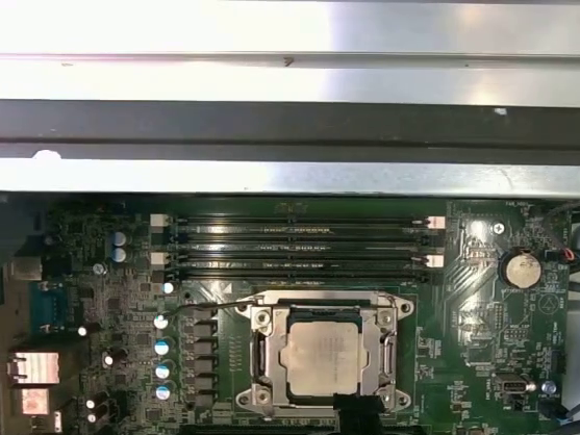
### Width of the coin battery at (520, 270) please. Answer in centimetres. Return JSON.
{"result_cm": 2.4}

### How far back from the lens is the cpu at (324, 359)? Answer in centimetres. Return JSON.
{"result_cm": 23.6}

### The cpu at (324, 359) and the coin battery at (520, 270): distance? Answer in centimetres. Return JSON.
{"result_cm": 12.4}

